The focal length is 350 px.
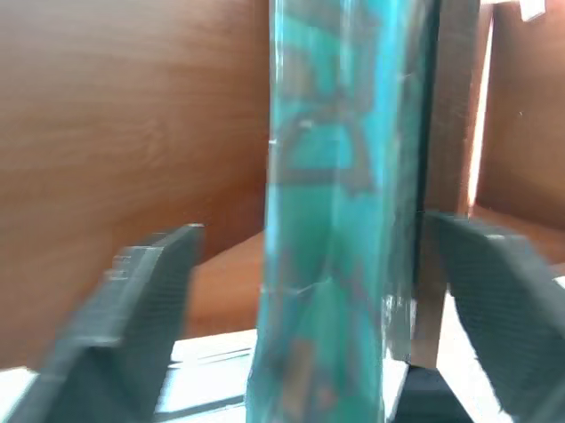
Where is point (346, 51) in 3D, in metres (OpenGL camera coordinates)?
(0.013, 0.032, -0.070)

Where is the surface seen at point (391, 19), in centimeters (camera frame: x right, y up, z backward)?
(2.2, 3.8, -6.9)

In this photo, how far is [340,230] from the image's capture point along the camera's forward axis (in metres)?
0.074

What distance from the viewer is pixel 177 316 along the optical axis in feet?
0.282

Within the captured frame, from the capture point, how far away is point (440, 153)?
0.101 meters

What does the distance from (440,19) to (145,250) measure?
0.319 ft

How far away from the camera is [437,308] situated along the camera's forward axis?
11.0cm

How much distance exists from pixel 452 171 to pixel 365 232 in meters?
0.047

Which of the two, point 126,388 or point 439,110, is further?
point 439,110

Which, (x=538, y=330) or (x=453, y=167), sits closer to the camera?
(x=538, y=330)

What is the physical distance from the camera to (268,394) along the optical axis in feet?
0.251

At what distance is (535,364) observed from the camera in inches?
2.50

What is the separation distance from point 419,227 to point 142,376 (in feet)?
0.274

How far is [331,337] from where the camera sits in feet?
0.240

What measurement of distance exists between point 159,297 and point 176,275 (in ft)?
0.038

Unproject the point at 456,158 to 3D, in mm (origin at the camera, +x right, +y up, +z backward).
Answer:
(50, 15, -101)

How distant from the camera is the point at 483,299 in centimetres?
7.8

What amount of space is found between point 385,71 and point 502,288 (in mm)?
50

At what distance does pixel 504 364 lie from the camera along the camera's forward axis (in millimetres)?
72
